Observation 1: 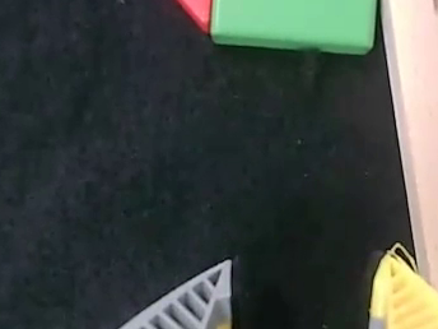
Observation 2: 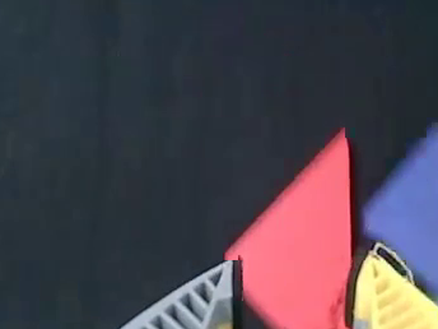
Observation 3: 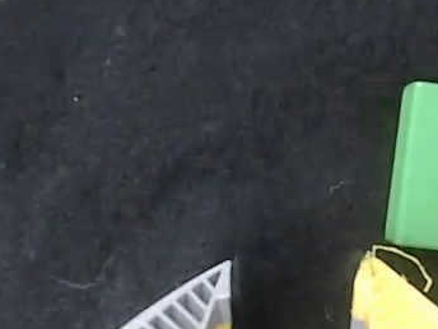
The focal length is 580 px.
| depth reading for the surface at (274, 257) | 12.8 cm |
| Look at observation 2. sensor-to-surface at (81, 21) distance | 25.2 cm |
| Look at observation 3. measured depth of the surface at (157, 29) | 12.9 cm |
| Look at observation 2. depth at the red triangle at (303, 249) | 21.3 cm |
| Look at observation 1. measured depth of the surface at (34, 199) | 13.2 cm |
